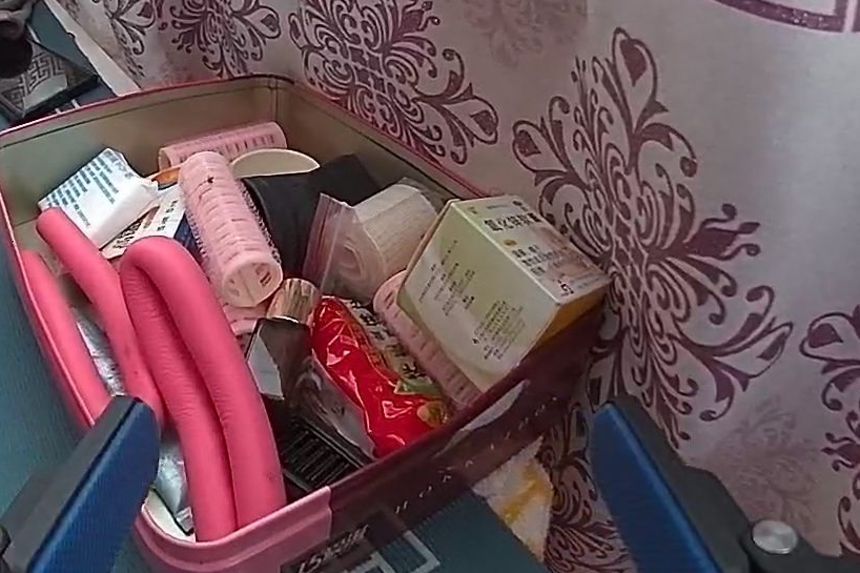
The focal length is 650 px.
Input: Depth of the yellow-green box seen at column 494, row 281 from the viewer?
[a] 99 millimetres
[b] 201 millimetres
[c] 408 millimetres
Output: b
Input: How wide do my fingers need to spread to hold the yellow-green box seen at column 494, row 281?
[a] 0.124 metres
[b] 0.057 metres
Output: b
